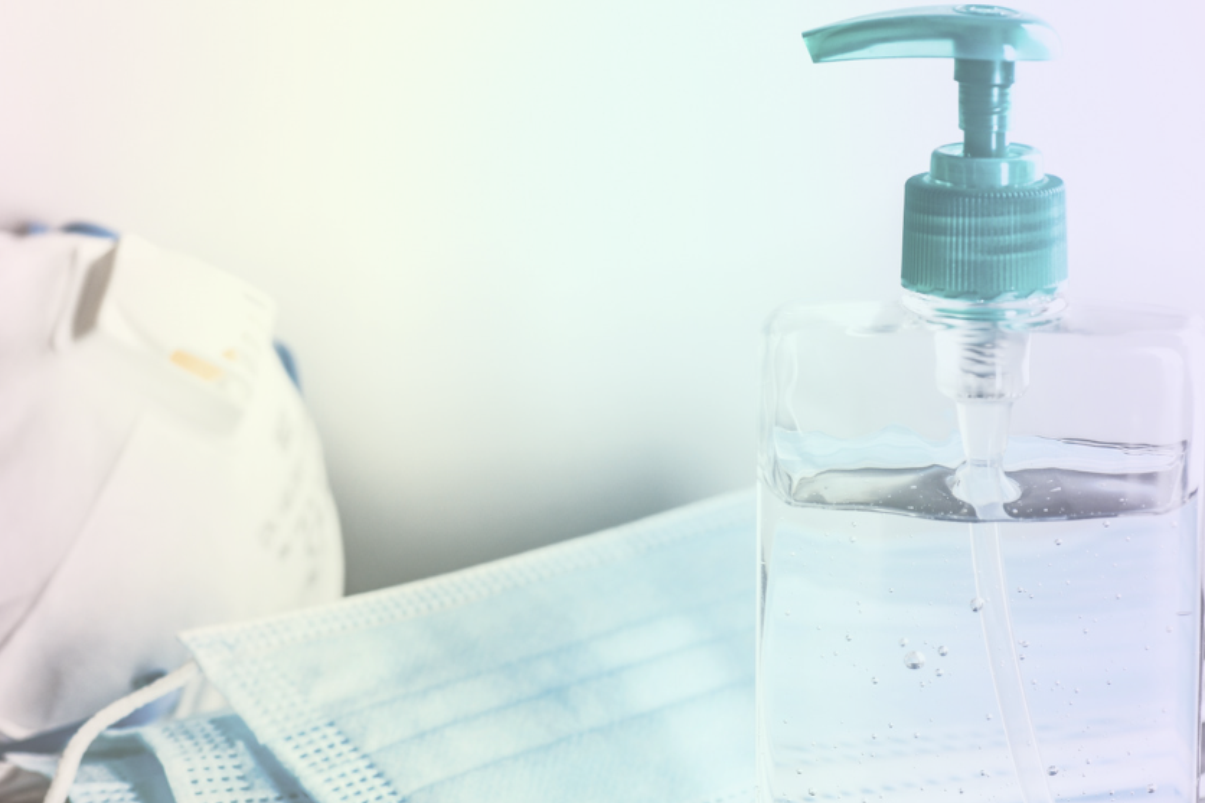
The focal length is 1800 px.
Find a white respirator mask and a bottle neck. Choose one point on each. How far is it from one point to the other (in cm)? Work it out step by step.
White respirator mask: at (55, 466), depth: about 36.2 cm
Bottle neck: at (989, 310), depth: about 29.8 cm
Gap in the image plane: about 17.2 cm
Depth gap = 36.2 - 29.8 = 6.4 cm
Straight-line distance = sqrt(gap in the image plane^2 + depth gap^2) = sqrt(17.2^2 + 6.4^2) = 18.4 cm
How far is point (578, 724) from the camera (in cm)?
34.9
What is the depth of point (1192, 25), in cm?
38.8
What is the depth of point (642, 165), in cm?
40.8
